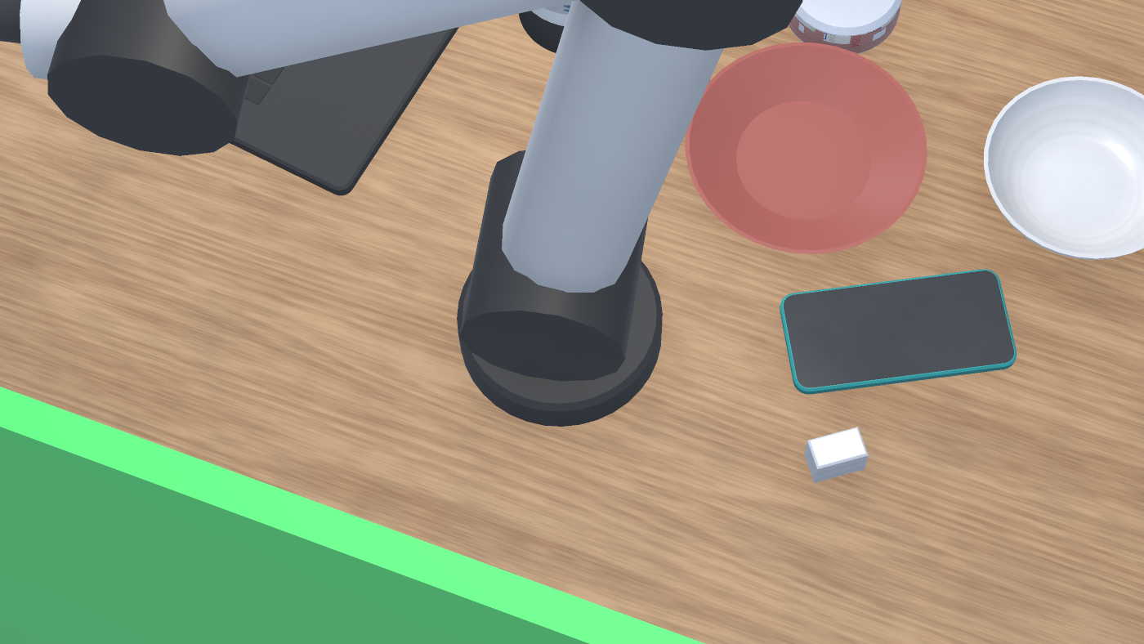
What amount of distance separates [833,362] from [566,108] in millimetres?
391

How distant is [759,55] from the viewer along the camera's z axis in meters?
1.55

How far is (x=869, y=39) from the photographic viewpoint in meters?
1.56

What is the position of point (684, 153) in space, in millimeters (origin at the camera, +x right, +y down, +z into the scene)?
(80, -120, 1545)

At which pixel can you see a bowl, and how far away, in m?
(1071,167), 1.529 m

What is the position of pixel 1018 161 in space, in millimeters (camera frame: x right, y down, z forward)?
(314, -113, 1528)

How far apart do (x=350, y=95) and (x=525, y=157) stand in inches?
12.95

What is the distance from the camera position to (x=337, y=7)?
1.08m

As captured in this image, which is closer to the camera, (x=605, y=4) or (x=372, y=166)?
(x=605, y=4)

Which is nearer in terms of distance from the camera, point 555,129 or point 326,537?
point 326,537

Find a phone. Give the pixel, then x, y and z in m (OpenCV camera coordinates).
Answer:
[897, 331], at (0.221, 0.006, 1.475)

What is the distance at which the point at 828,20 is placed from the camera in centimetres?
154.6

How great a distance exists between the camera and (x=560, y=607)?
107.1 centimetres

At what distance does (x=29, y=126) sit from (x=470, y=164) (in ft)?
1.05

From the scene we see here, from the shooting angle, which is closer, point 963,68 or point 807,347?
point 807,347

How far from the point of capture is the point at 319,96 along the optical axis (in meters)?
1.56

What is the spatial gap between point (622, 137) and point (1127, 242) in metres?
0.50

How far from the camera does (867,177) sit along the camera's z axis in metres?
1.53

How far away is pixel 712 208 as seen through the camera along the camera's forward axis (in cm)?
149.9
